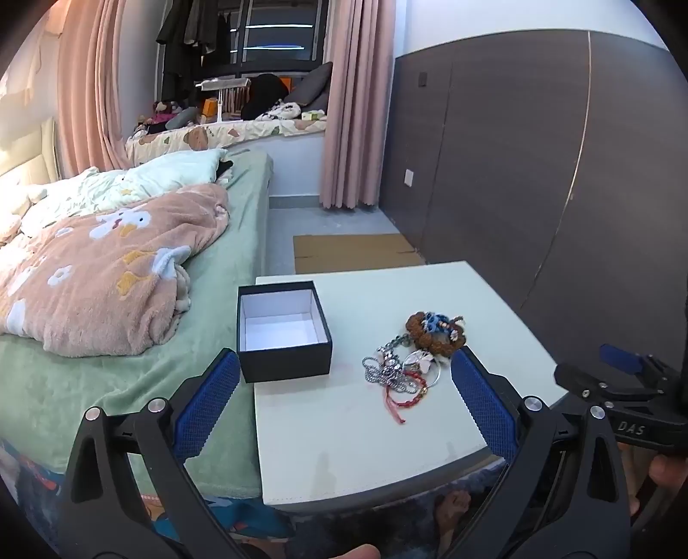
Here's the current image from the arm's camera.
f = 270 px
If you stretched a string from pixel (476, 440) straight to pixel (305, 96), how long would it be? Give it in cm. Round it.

Around 214cm

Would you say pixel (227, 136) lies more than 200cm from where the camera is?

No

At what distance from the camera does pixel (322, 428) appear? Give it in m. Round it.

Around 0.25m

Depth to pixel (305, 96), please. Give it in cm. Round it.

Around 165cm

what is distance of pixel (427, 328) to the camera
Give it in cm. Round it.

Around 34cm

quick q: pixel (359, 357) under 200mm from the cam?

No

